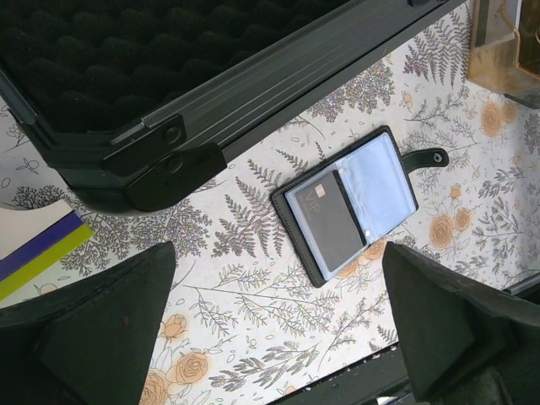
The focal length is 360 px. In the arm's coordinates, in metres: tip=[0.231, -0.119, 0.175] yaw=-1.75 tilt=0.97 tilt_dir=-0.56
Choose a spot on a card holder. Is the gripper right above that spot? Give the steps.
Card holder: pixel (348, 202)
Where the gripper would land: (187, 229)
Offset right in the picture ~ 0.151 m
Offset up in the picture ~ 0.022 m
Picture right, in the arm's axes = (cos(yaw), sin(yaw)) = (cos(-1.75), sin(-1.75)) = (-0.178, -0.984)
Picture up, in the arm's axes = (-sin(yaw), cos(yaw)) = (0.984, -0.178)
Move = offset right * picture right + offset up * picture up = 0.151 * (-0.178, -0.984) + 0.022 * (0.984, -0.178) = (-0.005, -0.152) m
Target = tip + move = (0.231, -0.119) + (-0.005, -0.152) = (0.226, -0.271) m
Distance to move = sqrt((-0.005)**2 + (-0.152)**2) = 0.152 m
Lined up (within 0.02 m)? 0.152 >= 0.02, so no
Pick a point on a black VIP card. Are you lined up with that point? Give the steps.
Black VIP card: pixel (322, 198)
Where the gripper would land: (187, 229)
Offset right in the picture ~ 0.122 m
Offset up in the picture ~ 0.025 m
Picture right, in the arm's axes = (cos(yaw), sin(yaw)) = (cos(-1.75), sin(-1.75)) = (-0.178, -0.984)
Picture up, in the arm's axes = (-sin(yaw), cos(yaw)) = (0.984, -0.178)
Move = offset right * picture right + offset up * picture up = 0.122 * (-0.178, -0.984) + 0.025 * (0.984, -0.178) = (0.003, -0.124) m
Target = tip + move = (0.231, -0.119) + (0.003, -0.124) = (0.234, -0.243) m
Distance to move = sqrt(0.003**2 + (-0.124)**2) = 0.124 m
Lined up (within 0.02 m)? 0.124 >= 0.02, so no
